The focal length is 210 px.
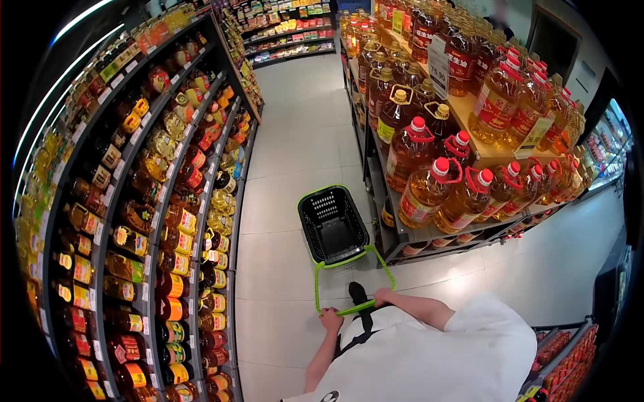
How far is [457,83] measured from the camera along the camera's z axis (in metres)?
0.658

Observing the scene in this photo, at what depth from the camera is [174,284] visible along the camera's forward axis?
0.935 metres

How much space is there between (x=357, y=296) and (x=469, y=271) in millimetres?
1063

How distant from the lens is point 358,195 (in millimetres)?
1797

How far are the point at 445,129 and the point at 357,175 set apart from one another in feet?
4.283

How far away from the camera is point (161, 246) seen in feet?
3.366

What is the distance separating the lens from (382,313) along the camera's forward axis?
54.9 centimetres

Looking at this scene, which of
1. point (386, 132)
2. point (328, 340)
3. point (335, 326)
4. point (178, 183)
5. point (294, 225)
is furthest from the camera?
point (294, 225)

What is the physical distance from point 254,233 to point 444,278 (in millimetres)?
1769

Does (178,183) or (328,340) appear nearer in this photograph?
(328,340)

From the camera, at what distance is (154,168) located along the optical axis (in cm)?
95.0

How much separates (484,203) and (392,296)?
1.485ft

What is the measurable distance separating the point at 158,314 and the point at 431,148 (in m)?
1.625

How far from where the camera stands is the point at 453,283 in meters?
1.433

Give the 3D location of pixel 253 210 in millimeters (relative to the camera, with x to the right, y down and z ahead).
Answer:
(-727, 131, 1923)

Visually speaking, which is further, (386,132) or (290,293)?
(290,293)

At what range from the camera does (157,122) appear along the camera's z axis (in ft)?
3.255

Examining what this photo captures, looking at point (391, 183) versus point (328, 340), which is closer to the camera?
point (328, 340)

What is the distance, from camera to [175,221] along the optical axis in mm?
1092

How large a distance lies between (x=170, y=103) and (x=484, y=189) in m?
1.810

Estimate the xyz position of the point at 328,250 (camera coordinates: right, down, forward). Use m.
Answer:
(0.013, 0.436, 1.652)

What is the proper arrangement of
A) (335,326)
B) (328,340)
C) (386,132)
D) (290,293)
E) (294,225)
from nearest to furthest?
1. (328,340)
2. (335,326)
3. (386,132)
4. (290,293)
5. (294,225)

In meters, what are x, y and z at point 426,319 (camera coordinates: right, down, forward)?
(0.247, 0.303, 0.400)
